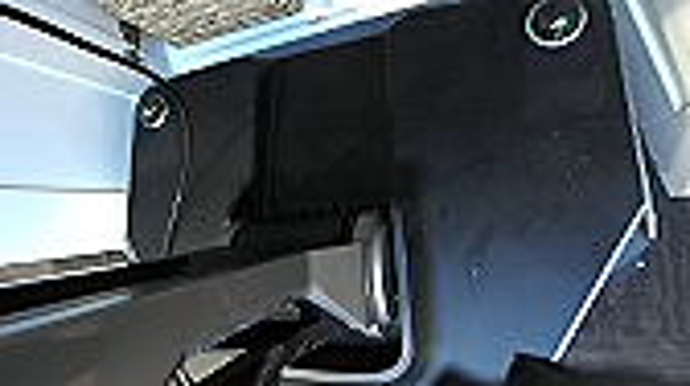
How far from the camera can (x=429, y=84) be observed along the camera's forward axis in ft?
1.373

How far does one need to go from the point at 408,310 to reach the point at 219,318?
243 mm

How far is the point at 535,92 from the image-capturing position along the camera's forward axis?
375 millimetres

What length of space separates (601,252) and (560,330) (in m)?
0.083

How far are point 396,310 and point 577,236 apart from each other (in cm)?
18.9

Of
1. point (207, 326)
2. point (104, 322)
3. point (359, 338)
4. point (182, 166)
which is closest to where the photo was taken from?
point (104, 322)

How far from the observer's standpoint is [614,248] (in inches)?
13.04

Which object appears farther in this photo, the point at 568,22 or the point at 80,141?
the point at 80,141

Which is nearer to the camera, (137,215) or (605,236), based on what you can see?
(605,236)

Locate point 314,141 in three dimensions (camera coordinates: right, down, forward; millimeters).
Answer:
(-29, -75, 495)

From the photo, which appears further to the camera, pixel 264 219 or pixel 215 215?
pixel 215 215

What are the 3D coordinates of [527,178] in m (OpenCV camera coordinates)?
(0.197, -0.018, 0.366)

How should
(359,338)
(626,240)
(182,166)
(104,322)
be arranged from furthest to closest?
1. (182,166)
2. (359,338)
3. (626,240)
4. (104,322)

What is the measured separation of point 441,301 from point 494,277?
0.195 feet

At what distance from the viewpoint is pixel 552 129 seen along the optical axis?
0.365m

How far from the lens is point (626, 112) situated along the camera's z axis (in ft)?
1.128

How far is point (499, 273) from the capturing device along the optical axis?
0.362 m

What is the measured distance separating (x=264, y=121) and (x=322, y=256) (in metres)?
0.311

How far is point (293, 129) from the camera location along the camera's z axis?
51.3cm

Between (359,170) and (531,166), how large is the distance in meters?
0.195

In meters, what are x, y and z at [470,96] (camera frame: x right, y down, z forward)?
(0.151, -0.111, 0.399)

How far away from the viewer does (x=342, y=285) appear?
280 mm

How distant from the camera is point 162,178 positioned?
541 mm
